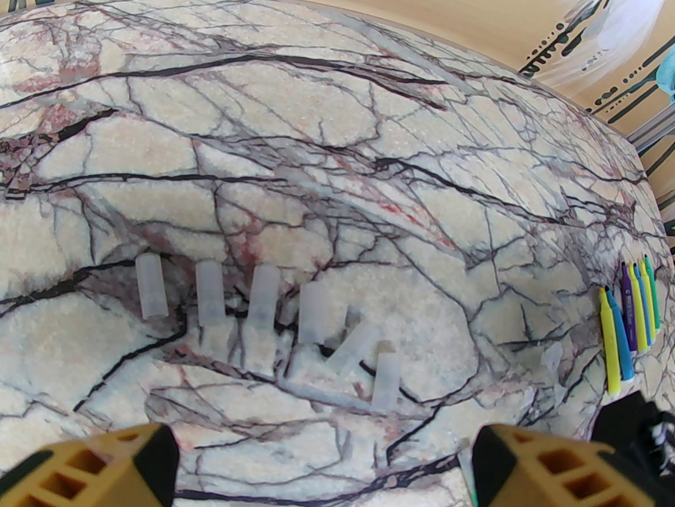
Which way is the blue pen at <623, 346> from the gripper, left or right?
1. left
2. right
2. right

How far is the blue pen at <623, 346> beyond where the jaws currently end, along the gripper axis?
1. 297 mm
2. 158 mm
2. 158 mm

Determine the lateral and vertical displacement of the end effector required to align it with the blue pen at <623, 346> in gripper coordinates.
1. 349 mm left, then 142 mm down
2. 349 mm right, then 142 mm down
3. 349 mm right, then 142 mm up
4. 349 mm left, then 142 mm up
2. 349 mm right, then 142 mm down

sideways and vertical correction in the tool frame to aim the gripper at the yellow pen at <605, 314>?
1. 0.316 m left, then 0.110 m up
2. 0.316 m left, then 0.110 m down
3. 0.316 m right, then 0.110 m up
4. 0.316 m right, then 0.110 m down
4. 0.316 m right, then 0.110 m down

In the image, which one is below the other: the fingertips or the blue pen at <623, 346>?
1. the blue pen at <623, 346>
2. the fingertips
2. the fingertips

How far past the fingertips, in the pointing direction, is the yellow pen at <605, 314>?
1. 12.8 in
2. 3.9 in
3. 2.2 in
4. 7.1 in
4. 7.1 in

